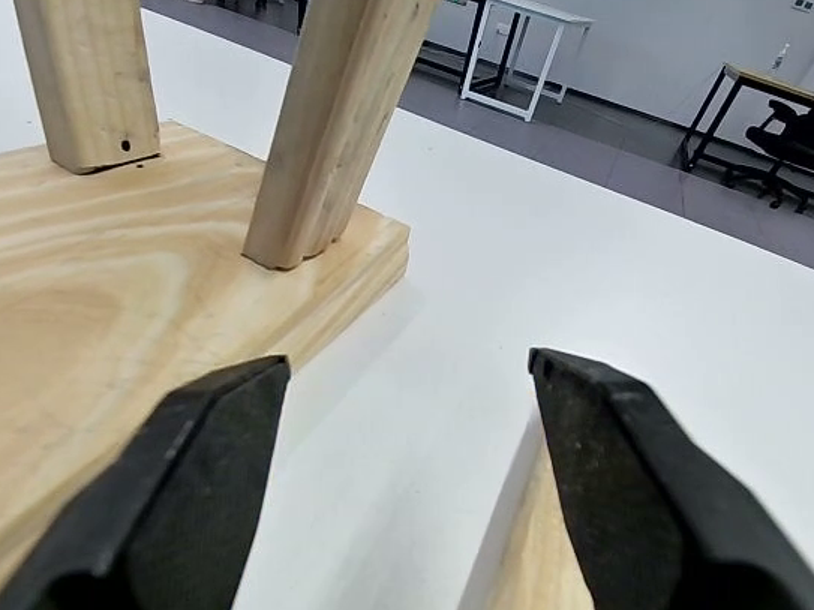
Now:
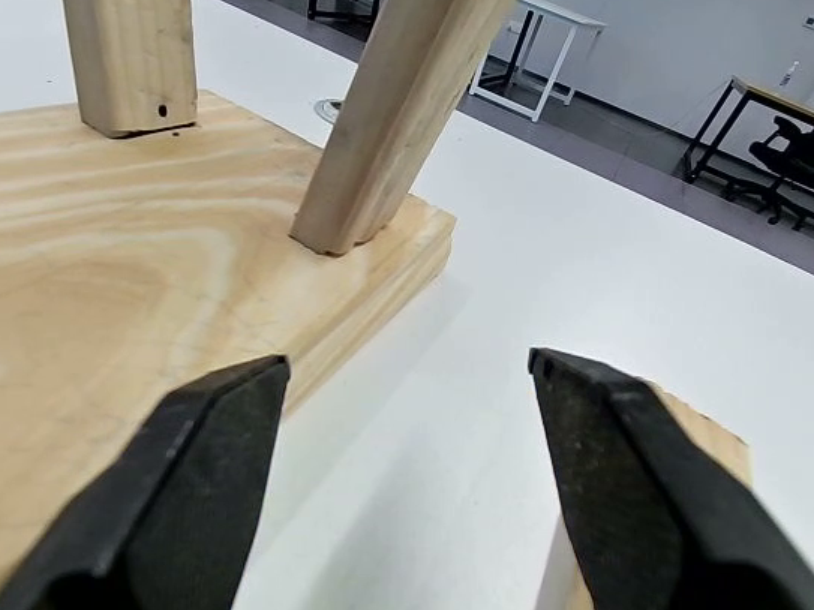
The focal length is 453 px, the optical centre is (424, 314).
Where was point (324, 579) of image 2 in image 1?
[272, 571]
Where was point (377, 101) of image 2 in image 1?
[302, 127]
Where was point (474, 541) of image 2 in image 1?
[420, 531]
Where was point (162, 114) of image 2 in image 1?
[125, 149]
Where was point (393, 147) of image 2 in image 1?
[324, 168]
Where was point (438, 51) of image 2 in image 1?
[351, 80]
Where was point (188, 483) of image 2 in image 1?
on the gripper
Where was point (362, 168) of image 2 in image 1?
[297, 189]
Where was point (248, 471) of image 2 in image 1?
on the gripper
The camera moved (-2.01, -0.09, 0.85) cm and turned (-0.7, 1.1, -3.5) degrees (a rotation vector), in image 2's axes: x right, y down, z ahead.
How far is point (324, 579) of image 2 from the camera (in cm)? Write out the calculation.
In image 1: (272, 571)
Lens distortion: small
Corrected for the turn = (272, 571) rotated by (0.7, -1.1, 3.5) degrees = (248, 555)
Shift in x = 248 - 324 = -76 px
Pixels from centre = 248 - 424 = -176 px
Depth = (focal length * move right - pixels from centre * move ahead) / shift = (453 * (-2.01) - (-176) * 0.85) / (-76) = (-910.53 - (-149.6)) / (-76) = -760.93 / (-76) = 10.0 cm
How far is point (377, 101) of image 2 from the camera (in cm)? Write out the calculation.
In image 1: (302, 127)
Lens distortion: small
Corrected for the turn = (302, 127) rotated by (0.7, -1.1, 3.5) degrees = (304, 112)
Shift in x = 304 - 377 = -73 px
Pixels from centre = 304 - 424 = -120 px
Depth = (focal length * move right - pixels from centre * move ahead) / shift = (453 * (-2.01) - (-120) * 0.85) / (-73) = (-910.53 - (-102)) / (-73) = -808.53 / (-73) = 11.1 cm
